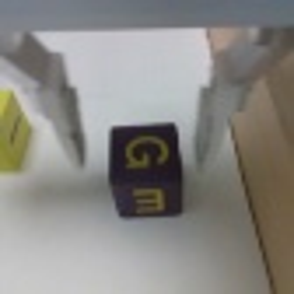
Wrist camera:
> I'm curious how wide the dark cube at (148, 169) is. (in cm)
Around 3.4 centimeters.
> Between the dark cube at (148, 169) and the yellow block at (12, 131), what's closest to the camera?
The dark cube.
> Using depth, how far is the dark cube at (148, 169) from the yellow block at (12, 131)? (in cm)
Around 9.0 centimeters.
